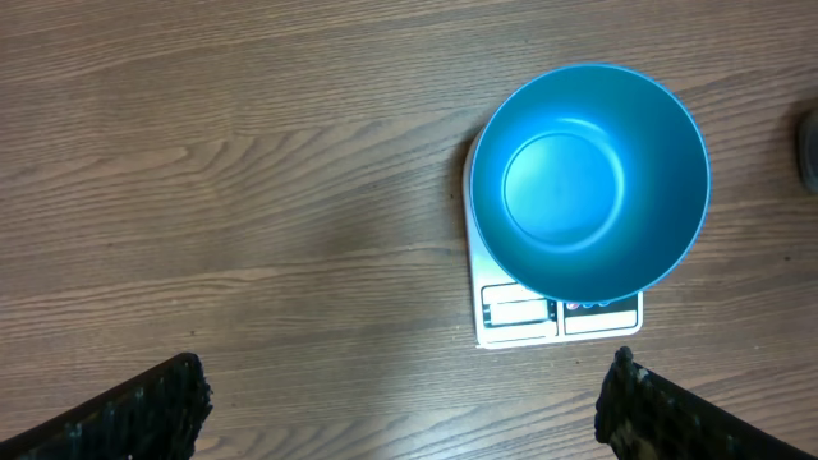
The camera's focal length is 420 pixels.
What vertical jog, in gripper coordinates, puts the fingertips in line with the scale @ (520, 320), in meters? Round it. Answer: down 0.17m
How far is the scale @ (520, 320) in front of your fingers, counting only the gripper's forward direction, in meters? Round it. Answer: about 0.23m
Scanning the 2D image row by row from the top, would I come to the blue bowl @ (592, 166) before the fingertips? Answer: yes
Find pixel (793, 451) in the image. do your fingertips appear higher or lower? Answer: higher
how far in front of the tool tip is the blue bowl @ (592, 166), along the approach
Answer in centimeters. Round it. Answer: about 27cm
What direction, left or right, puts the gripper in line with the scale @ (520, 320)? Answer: right
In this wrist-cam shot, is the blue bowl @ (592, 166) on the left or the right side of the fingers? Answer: right
